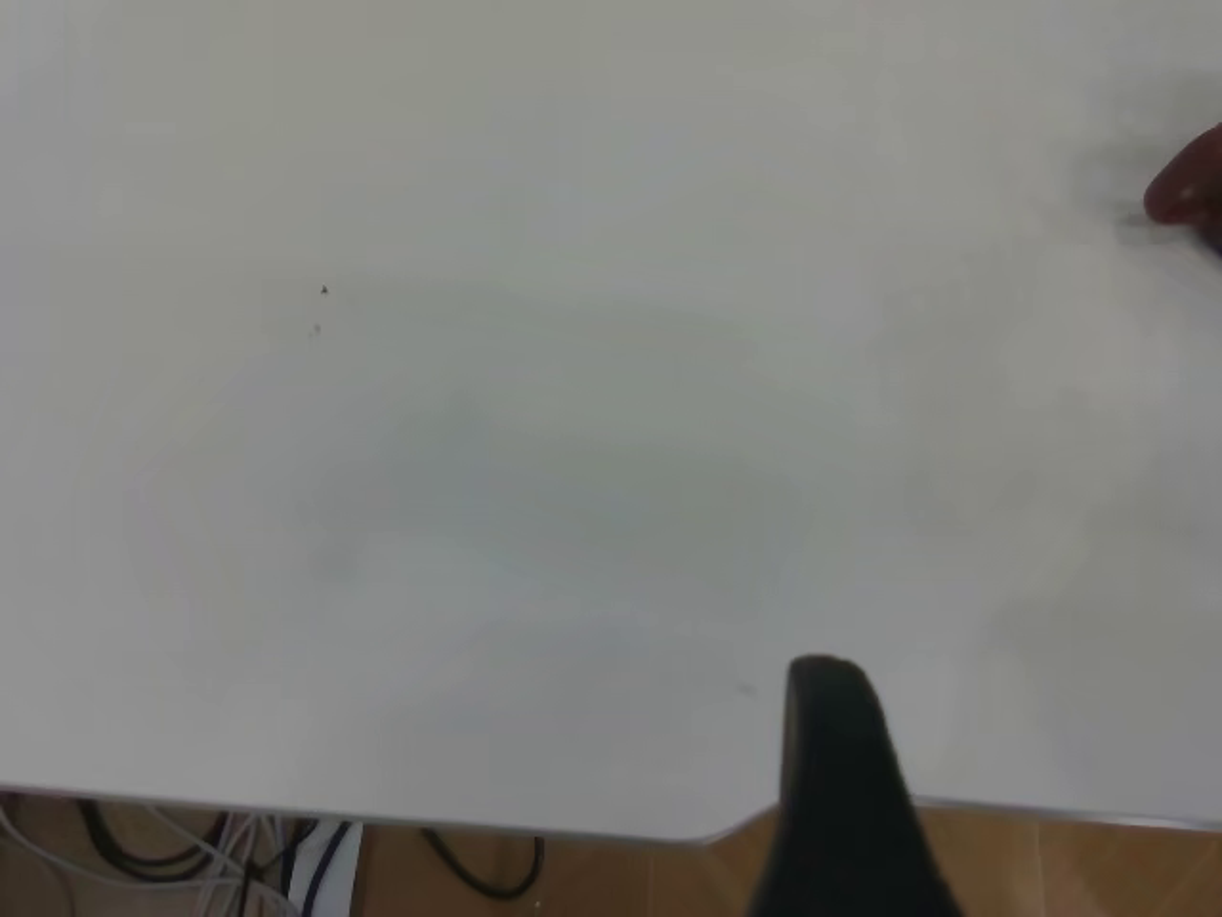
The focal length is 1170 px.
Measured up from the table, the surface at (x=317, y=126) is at 0.0 centimeters.
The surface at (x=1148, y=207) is 1.7 centimeters above the table.
